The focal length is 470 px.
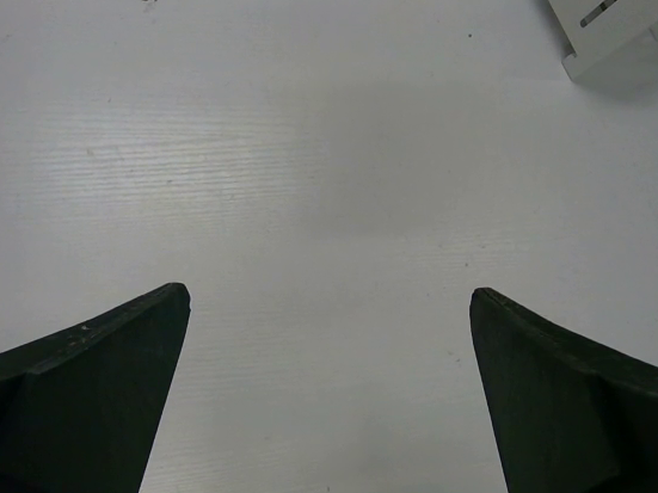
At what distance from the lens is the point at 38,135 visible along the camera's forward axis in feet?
1.08

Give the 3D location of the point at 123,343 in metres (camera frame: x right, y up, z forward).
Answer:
(-0.047, -0.022, 0.109)

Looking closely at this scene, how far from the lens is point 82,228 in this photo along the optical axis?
0.33 meters

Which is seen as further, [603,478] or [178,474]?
[178,474]

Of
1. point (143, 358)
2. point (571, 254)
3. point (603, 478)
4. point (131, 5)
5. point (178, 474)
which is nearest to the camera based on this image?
point (603, 478)

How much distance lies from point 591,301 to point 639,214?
89 millimetres

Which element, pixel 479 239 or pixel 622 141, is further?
pixel 622 141

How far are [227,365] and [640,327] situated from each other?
331 mm

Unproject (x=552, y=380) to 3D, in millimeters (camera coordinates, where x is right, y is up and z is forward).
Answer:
(44, -26, 90)

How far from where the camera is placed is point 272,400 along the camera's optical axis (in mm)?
331

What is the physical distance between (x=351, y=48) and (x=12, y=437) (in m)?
0.35

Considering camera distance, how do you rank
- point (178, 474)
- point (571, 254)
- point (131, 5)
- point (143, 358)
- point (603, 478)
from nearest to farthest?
point (603, 478) → point (143, 358) → point (178, 474) → point (131, 5) → point (571, 254)

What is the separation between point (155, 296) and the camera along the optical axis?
0.13 metres

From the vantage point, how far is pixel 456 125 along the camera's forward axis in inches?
14.60

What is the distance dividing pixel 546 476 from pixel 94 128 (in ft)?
1.14

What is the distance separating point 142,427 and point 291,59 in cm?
30.7

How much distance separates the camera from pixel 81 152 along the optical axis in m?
0.33

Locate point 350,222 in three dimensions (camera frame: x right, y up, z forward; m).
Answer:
(0.016, 0.018, 0.351)

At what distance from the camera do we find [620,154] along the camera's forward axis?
38.8 centimetres

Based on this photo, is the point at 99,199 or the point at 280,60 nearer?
the point at 99,199

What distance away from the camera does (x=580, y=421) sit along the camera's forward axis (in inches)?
3.09

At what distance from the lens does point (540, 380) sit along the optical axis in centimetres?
9.5

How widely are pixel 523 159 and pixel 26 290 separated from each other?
0.38m
